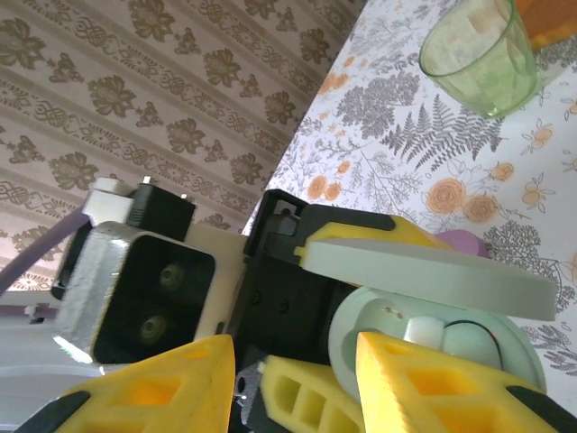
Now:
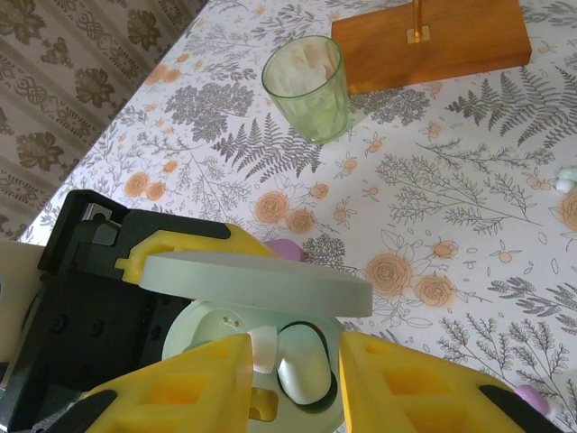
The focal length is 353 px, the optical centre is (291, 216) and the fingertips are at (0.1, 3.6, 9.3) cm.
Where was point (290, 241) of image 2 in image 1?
[467, 231]
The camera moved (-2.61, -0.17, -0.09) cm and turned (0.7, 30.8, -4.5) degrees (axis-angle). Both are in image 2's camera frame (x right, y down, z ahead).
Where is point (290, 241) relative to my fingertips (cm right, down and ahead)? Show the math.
Match in image 1: (467, 231)
Lens distortion: small
With the camera's turn undone = (467, 231) rotated by (-0.7, -30.8, 4.5) degrees = (263, 239)
Parallax in x = 263 − 290 = -27 px
Pixels from centre = 263 − 291 = -28 px
Depth = (focal length × move right − pixels from centre × move ahead) / parallax = (353 × (-2.61) − (-28) × (-0.09)) / (-27) = (-921.33 − 2.52) / (-27) = -923.85 / (-27) = 34.2 cm
Right of the camera = (x − centre x) × depth / focal length = (290 − 291) × 34.2 / 353 = -0.1 cm
Down from the camera = (y − centre y) × depth / focal length = (241 − 216) × 34.2 / 353 = 2.4 cm
Offset = (right, down, depth) − fingertips = (-0.1, 2.4, 34.2) − (0.1, 3.6, 9.3) = (-0.2, -1.2, 24.9) cm
Between the fingers? no
